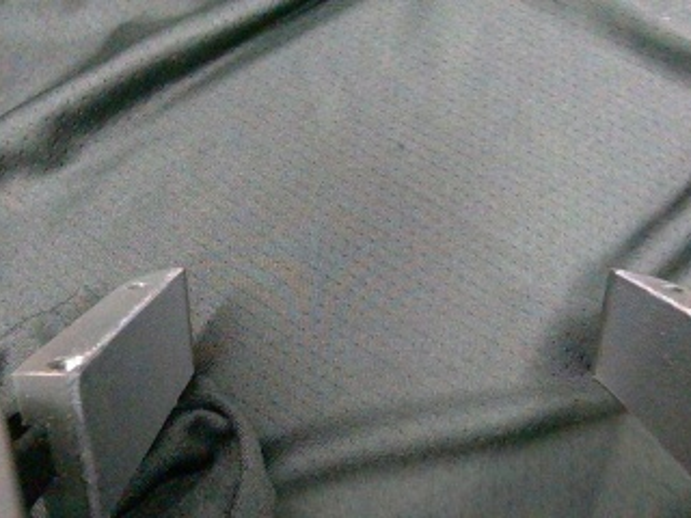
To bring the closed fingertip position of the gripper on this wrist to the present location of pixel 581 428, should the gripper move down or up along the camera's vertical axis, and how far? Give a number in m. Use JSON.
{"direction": "down", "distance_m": 0.026}

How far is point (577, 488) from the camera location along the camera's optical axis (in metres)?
0.090

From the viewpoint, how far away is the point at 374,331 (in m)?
0.115

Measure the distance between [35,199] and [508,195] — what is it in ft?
0.417

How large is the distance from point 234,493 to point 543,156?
11.3 centimetres

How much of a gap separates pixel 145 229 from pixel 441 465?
9.3 centimetres

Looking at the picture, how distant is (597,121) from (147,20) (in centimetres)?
13.5

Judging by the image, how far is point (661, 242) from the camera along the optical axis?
0.103 meters

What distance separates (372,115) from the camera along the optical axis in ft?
0.439

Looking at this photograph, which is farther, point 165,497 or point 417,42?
point 417,42

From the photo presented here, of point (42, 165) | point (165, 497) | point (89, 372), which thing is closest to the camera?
point (89, 372)

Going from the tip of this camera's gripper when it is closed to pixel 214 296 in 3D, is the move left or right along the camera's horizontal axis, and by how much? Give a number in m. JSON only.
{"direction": "left", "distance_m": 0.042}

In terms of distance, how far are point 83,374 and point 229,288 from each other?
0.055 meters

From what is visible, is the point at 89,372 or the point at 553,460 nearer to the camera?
the point at 89,372

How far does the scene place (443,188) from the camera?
0.126 meters

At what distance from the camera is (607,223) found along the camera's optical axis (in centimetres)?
11.4

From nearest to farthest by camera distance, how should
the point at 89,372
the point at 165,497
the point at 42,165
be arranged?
the point at 89,372 → the point at 165,497 → the point at 42,165

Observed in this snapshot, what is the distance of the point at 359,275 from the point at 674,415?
0.233 ft

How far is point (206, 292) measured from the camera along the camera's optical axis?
108mm

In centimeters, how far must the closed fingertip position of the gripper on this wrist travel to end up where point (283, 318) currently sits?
2.8

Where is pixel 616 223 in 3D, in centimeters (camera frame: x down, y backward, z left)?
(-0.9, -11.2, -6.6)

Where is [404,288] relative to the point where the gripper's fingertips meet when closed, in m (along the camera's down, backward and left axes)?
(0.000, -0.005, -0.004)

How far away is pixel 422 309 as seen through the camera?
116 mm

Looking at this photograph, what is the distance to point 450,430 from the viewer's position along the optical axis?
0.301ft

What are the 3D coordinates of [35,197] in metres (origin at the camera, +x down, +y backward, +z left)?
(-0.017, -0.126, 0.083)

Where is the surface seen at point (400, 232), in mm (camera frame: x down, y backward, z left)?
(-7, -123, -15)
